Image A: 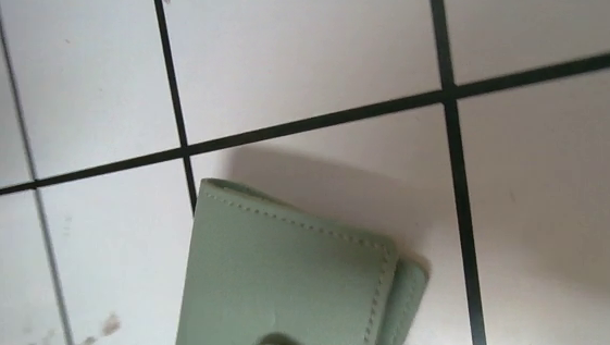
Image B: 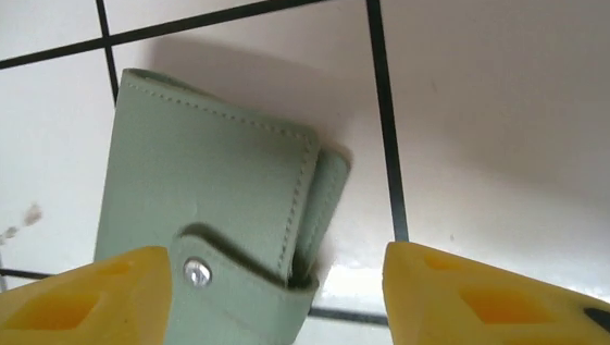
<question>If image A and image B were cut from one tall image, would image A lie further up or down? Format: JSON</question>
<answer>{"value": "up"}</answer>
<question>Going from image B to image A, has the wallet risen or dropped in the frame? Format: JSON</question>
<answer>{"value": "dropped"}</answer>
